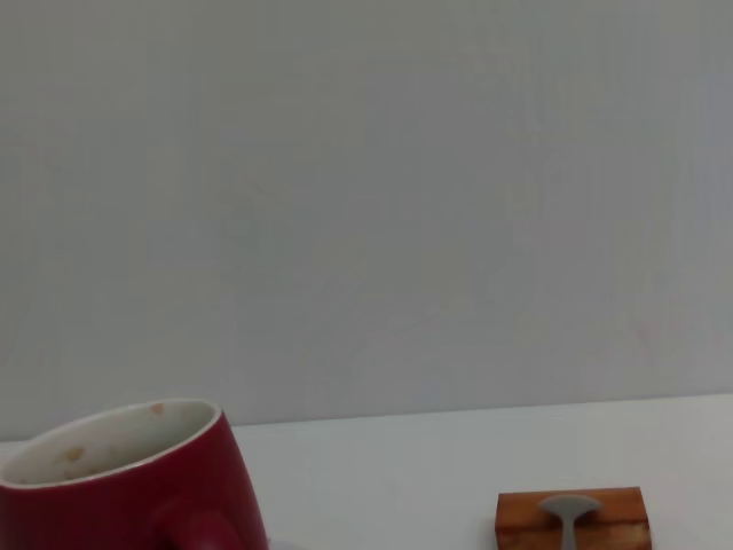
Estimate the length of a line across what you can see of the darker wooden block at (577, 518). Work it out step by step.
True size ≈ 6.2 cm
Endpoints: (496, 518), (647, 518)
Apparent size = 647 - 496 = 151 px
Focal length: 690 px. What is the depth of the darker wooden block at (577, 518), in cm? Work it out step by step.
Distance from the camera = focal length * true size / apparent size = 690 * 6.2 / 151 = 28.3 cm
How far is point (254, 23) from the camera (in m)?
0.431
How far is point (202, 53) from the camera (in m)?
0.440
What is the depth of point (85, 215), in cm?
48.1
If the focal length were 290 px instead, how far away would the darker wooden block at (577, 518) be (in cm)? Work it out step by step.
Distance from the camera = focal length * true size / apparent size = 290 * 6.2 / 151 = 11.9 cm
